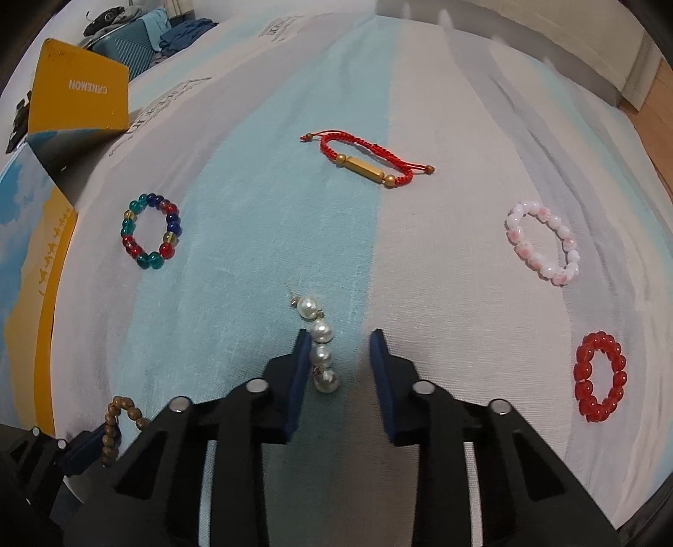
1. For the pearl earring seen at (320,344) and the point at (316,195), whose distance to the camera is larger?
point at (316,195)
2. What's the distance to the point at (174,391) from the camera position in cm?
10.8
3. Which is nearest the camera out of the point at (512,192) and the point at (409,288)?
point at (409,288)
4. Could you check which is nearer to the camera, the point at (216,214) or the point at (270,341)?
point at (270,341)
